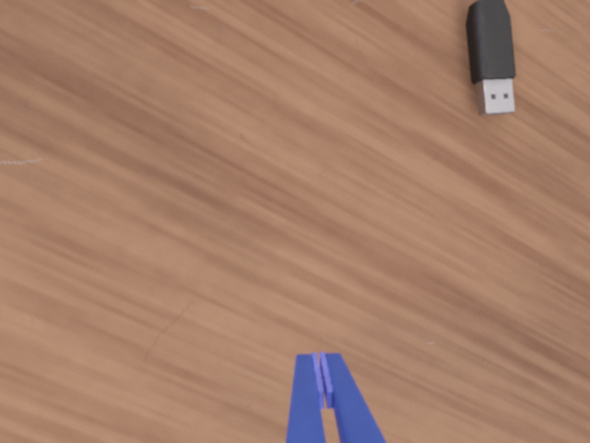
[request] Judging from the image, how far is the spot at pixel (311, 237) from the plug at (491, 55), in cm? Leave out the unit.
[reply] 9.1
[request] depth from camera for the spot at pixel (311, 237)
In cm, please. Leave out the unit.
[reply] 15.2
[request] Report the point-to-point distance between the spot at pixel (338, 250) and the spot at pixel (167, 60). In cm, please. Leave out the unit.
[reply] 8.3
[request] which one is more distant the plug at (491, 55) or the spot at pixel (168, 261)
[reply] plug at (491, 55)
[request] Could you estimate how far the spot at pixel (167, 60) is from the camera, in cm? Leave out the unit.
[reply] 13.9
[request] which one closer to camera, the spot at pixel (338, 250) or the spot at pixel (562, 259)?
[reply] spot at pixel (338, 250)
